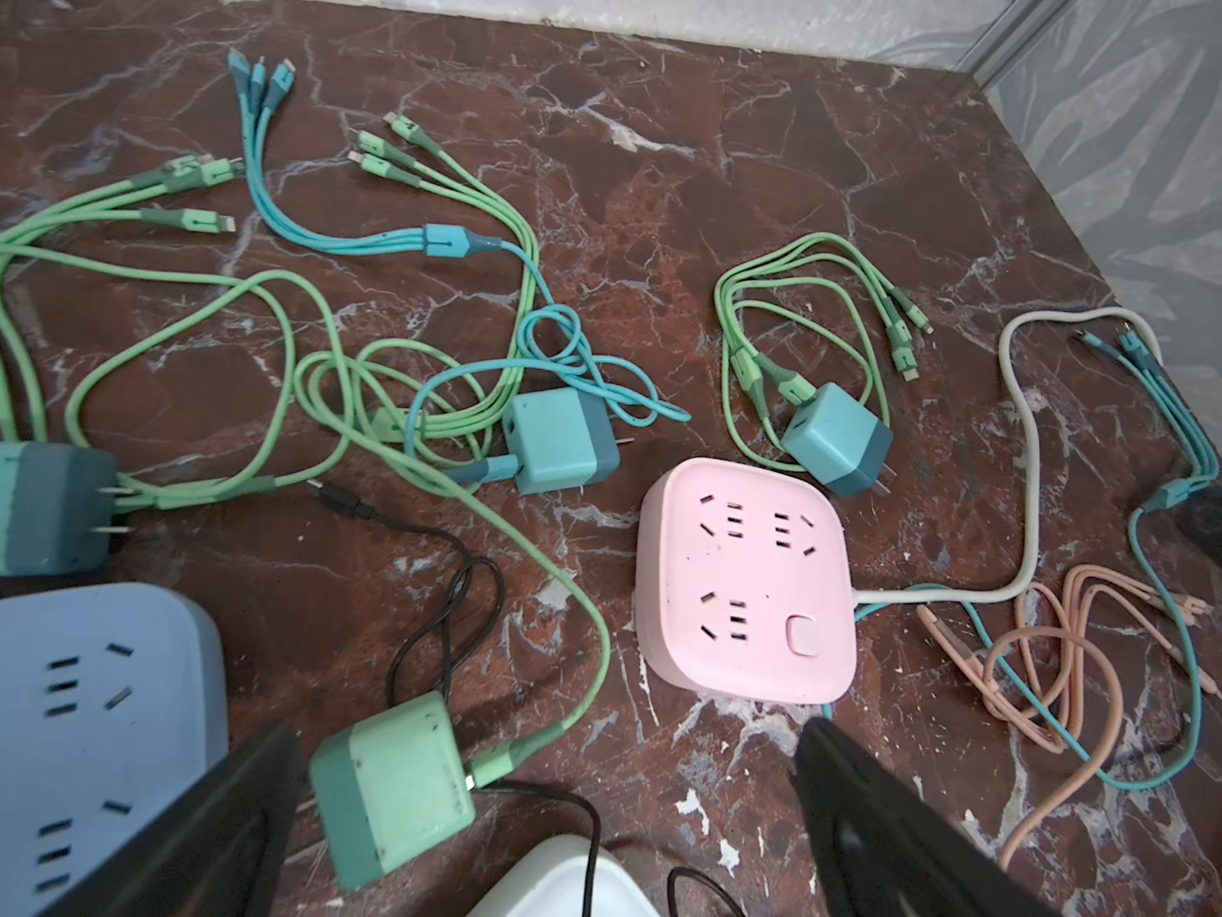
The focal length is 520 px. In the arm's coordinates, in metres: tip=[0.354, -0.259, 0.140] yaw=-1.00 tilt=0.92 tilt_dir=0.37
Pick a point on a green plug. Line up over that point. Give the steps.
Green plug: pixel (393, 793)
Where the gripper would land: (462, 728)
Gap right in the image ≈ -0.025 m
Gap up in the image ≈ -0.017 m
Image right, in the arm's axes = (cos(yaw), sin(yaw)) = (cos(-1.00), sin(-1.00)) = (0.540, -0.841)
Image up, in the arm's axes = (-sin(yaw), cos(yaw)) = (0.841, 0.540)
Move = gap right × image right + gap up × image up = -0.025 × (0.540, -0.841) + (-0.017) × (0.841, 0.540) = (-0.028, 0.012) m
Goal = tip + move = (0.354, -0.259) + (-0.028, 0.012) = (0.326, -0.247) m
Distance to move = √((-0.028)² + 0.012²) = 0.030 m
Lined up to begin with (within 0.02 m)? 0.030 ≥ 0.02, so no
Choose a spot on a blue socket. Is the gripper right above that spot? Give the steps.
Blue socket: pixel (0, 738)
Where the gripper would land: (462, 728)
Gap right in the image ≈ -0.137 m
Gap up in the image ≈ 0.000 m
Image right, in the arm's axes = (cos(yaw), sin(yaw)) = (cos(-1.00), sin(-1.00)) = (0.540, -0.841)
Image up, in the arm's axes = (-sin(yaw), cos(yaw)) = (0.841, 0.540)
Move = gap right × image right + gap up × image up = -0.137 × (0.540, -0.841) + 0.000 × (0.841, 0.540) = (-0.074, 0.115) m
Goal = tip + move = (0.354, -0.259) + (-0.074, 0.115) = (0.280, -0.144) m
Distance to move = √((-0.074)² + 0.115²) = 0.137 m
Lined up (within 0.02 m)? 0.137 ≥ 0.02, so no
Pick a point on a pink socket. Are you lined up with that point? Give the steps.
Pink socket: pixel (743, 579)
Where the gripper would land: (462, 728)
Gap right in the image ≈ 0.117 m
Gap up in the image ≈ 0.054 m
Image right, in the arm's axes = (cos(yaw), sin(yaw)) = (cos(-1.00), sin(-1.00)) = (0.540, -0.841)
Image up, in the arm's axes = (-sin(yaw), cos(yaw)) = (0.841, 0.540)
Move = gap right × image right + gap up × image up = 0.117 × (0.540, -0.841) + 0.054 × (0.841, 0.540) = (0.109, -0.069) m
Goal = tip + move = (0.354, -0.259) + (0.109, -0.069) = (0.463, -0.328) m
Distance to move = √(0.109² + (-0.069)²) = 0.129 m
Lined up (within 0.02 m)? 0.129 ≥ 0.02, so no
